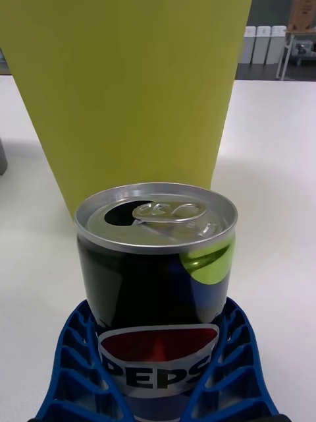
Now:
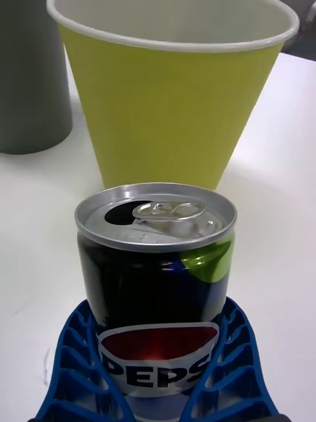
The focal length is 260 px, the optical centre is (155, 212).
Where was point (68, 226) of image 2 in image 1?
[25, 270]
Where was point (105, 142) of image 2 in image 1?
[58, 103]
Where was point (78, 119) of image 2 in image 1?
[14, 156]
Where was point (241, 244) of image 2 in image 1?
[268, 226]
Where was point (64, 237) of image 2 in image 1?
[20, 286]
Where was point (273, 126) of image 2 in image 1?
[232, 122]
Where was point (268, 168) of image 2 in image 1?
[249, 152]
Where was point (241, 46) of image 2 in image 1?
out of view
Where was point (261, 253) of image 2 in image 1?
[298, 229]
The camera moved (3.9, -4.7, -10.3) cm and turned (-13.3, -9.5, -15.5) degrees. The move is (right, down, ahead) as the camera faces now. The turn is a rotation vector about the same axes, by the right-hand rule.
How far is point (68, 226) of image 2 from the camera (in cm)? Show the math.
Same point in image 1: (25, 270)
Lens distortion: small
With the camera's turn undone = (25, 270) rotated by (13.3, 9.5, 15.5) degrees = (74, 179)
Disparity in y = 179 − 226 = -47 px
Pixels from centre = 179 − 212 = -33 px
Depth = (focal length × move down − pixels from centre × move ahead) / disparity = (260 × (-4.7) − (-33) × (-10.3)) / (-47) = (-1222 − 339.9) / (-47) = -1561.9 / (-47) = 33.2 cm
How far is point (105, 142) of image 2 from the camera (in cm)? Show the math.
Same point in image 1: (58, 103)
Lens distortion: small
With the camera's turn undone = (58, 103) rotated by (13.3, 9.5, 15.5) degrees = (138, 10)
Disparity in y = 10 − 142 = -132 px
Pixels from centre = 10 − 212 = -202 px
Depth = (focal length × move down − pixels from centre × move ahead) / disparity = (260 × (-4.7) − (-202) × (-10.3)) / (-132) = (-1222 − 2080.6) / (-132) = -3302.6 / (-132) = 25.0 cm
